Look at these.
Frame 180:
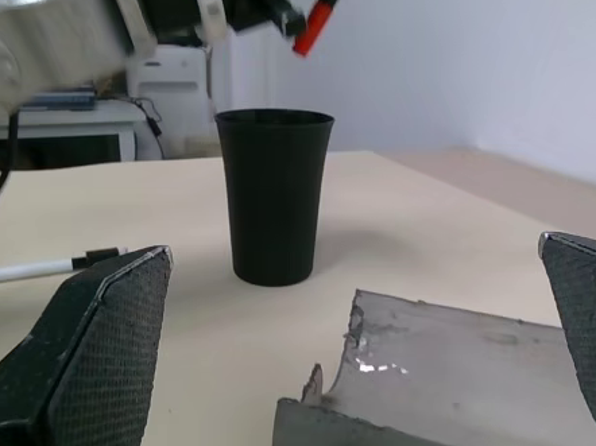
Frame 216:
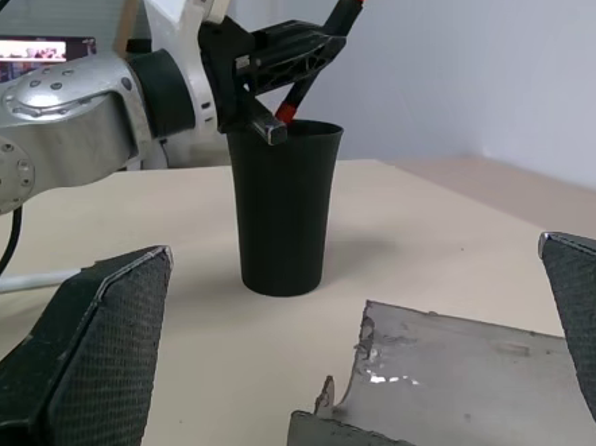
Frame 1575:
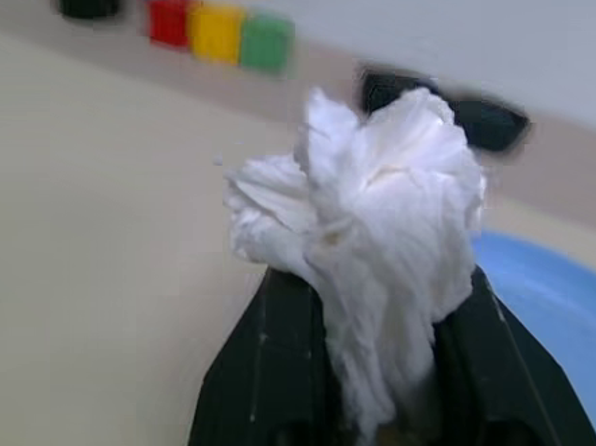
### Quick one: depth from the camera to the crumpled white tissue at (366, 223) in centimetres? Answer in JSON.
{"result_cm": 6.6}

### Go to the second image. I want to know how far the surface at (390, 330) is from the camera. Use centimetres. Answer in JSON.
{"result_cm": 27.5}

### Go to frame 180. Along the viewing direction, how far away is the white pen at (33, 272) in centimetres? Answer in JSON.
{"result_cm": 37.1}

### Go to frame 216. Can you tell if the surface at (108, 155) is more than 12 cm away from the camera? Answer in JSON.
{"result": true}

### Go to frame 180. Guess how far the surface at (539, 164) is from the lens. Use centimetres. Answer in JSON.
{"result_cm": 75.7}

